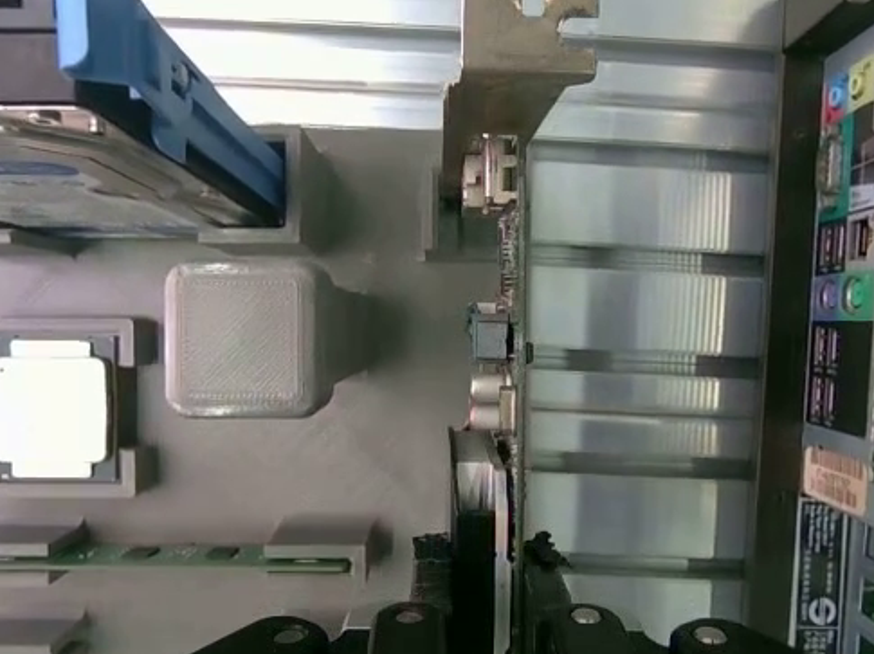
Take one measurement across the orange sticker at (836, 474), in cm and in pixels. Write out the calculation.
Actual size ≈ 1.8 cm
Opposite edges: (828, 503), (843, 454)
Size in pixels = √((843 − 828)² + (503 − 454)²) = 51 px
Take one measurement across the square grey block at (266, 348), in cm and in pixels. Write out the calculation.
Actual size ≈ 2.9 cm
Opposite edges: (266, 256), (266, 417)
Size in pixels = 417 − 256 = 161 px
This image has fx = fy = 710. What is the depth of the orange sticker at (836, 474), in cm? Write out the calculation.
Depth = focal length × actual size ÷ size in pixels = 710 × 1.8 ÷ 51 = 25.1 cm
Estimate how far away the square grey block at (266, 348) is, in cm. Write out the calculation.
Depth = focal length × actual size ÷ size in pixels = 710 × 2.9 ÷ 161 = 12.8 cm
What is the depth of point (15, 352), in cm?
25.2
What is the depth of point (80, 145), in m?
0.132
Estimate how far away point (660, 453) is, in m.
0.275
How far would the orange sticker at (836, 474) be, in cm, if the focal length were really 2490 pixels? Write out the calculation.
Depth = focal length × actual size ÷ size in pixels = 2490 × 1.8 ÷ 51 = 87.9 cm
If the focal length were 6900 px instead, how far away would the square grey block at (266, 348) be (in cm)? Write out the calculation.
Depth = focal length × actual size ÷ size in pixels = 6900 × 2.9 ÷ 161 = 124.3 cm
